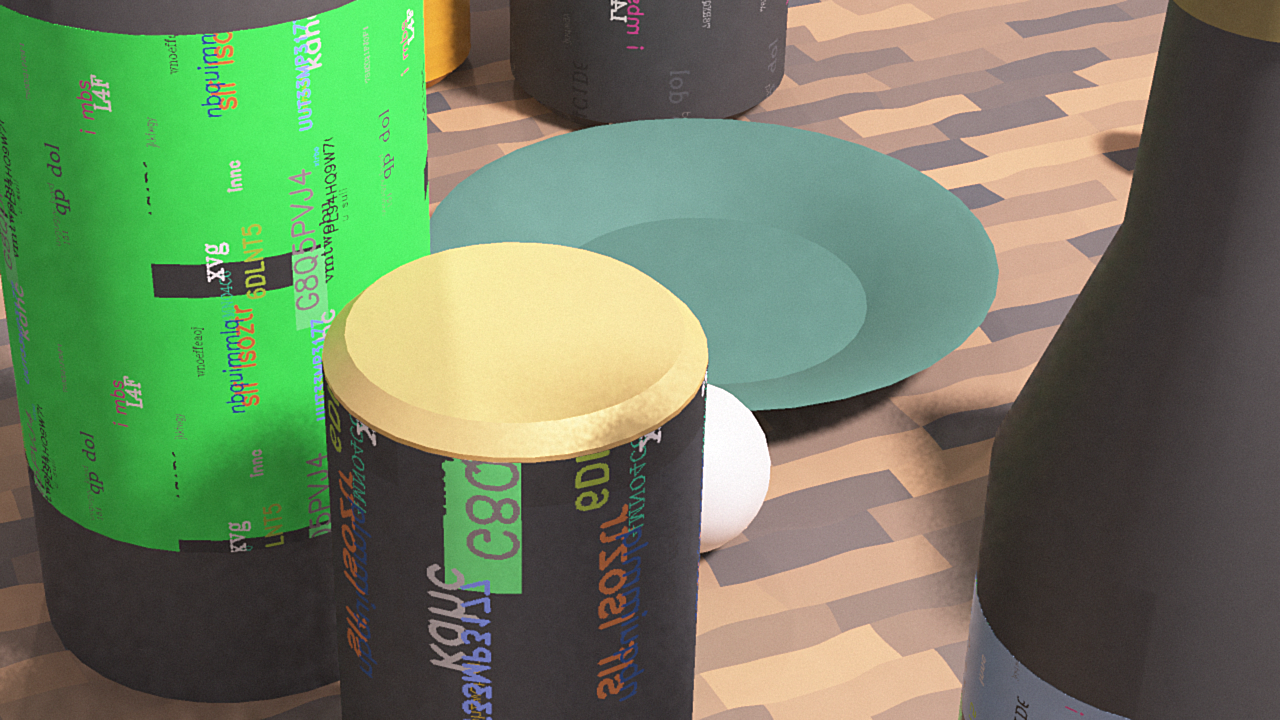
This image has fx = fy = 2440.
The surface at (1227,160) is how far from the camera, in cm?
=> 31.3 centimetres
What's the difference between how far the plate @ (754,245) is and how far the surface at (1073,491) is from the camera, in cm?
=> 34.0 centimetres
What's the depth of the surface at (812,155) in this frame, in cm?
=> 69.8 centimetres
